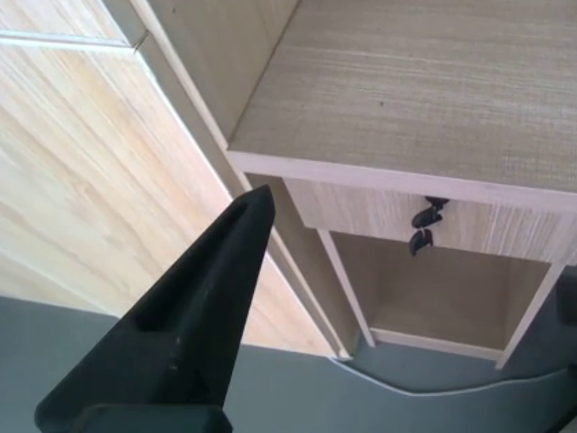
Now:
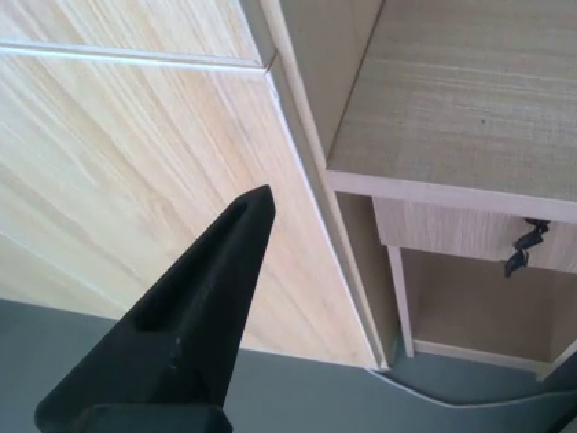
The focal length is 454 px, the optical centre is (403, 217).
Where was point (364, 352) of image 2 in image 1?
[318, 340]
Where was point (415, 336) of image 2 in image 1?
[372, 324]
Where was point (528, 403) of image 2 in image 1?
[486, 391]
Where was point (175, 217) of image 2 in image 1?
[100, 200]
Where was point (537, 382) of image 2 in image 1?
[496, 370]
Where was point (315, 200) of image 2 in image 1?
[220, 180]
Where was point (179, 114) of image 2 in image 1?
[72, 95]
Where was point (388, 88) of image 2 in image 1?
[296, 73]
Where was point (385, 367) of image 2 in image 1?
[345, 356]
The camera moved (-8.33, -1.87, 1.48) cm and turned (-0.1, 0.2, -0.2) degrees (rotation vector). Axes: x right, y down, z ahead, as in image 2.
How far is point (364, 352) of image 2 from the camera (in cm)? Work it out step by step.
Match in image 1: (318, 340)
Lens distortion: small
With the camera's turn undone = (318, 340) rotated by (0.1, -0.2, 0.2) degrees = (316, 339)
Disparity in x = 316 - 364 = -48 px
Pixels from centre = 316 - 403 = -87 px
Depth = (focal length · move right - pixels from centre · move ahead) / disparity = (454 · (-8.33) - (-87) · 1.48) / (-48) = (-3781.82 - (-128.76)) / (-48) = -3653.06 / (-48) = 76.1 cm
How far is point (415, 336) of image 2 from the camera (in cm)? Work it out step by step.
Match in image 1: (372, 324)
Lens distortion: small
With the camera's turn undone = (372, 324) rotated by (0.1, -0.2, 0.2) degrees = (370, 323)
Disparity in x = 370 - 415 = -45 px
Pixels from centre = 370 - 403 = -33 px
Depth = (focal length · move right - pixels from centre · move ahead) / disparity = (454 · (-8.33) - (-33) · 1.48) / (-45) = (-3781.82 - (-48.84)) / (-45) = -3732.98 / (-45) = 83.0 cm
